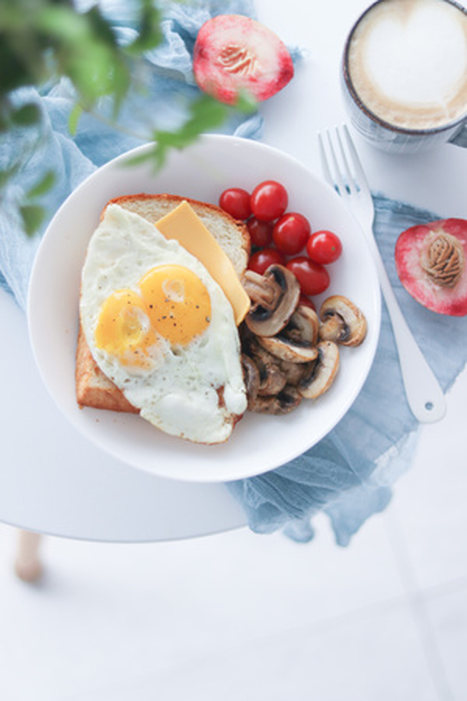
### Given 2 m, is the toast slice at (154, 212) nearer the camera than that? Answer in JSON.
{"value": true}

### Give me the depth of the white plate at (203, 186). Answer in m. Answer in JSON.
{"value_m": 0.704}

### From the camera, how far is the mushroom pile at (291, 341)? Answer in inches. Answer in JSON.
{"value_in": 26.7}

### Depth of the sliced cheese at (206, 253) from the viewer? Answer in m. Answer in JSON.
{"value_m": 0.675}

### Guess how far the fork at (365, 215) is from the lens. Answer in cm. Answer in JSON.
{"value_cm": 71.1}

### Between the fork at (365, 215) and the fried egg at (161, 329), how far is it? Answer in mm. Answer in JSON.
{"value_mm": 166}

